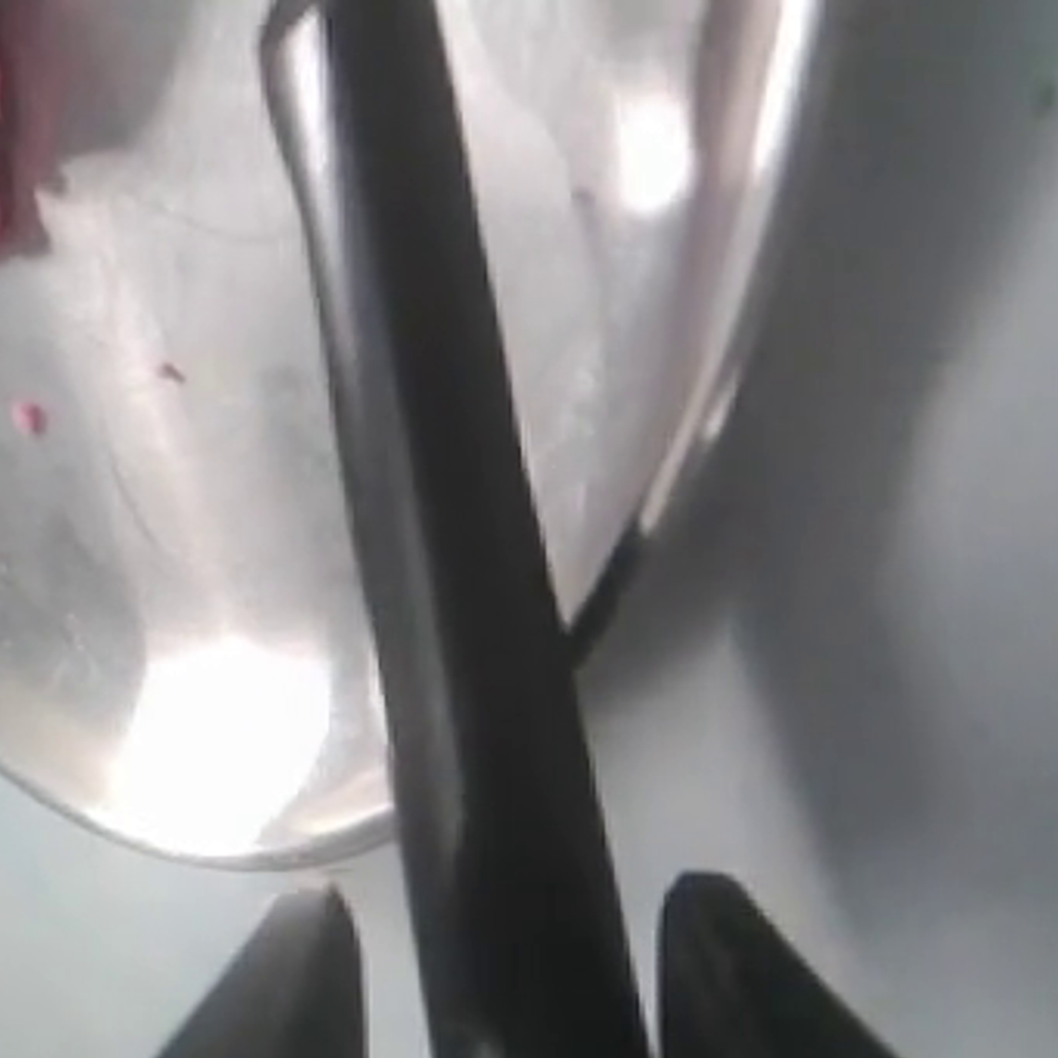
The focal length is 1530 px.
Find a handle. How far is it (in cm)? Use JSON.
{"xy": [522, 954], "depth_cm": 11.0}
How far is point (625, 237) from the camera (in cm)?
13.2
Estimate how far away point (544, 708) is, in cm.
11.1
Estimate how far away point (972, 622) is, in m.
0.123
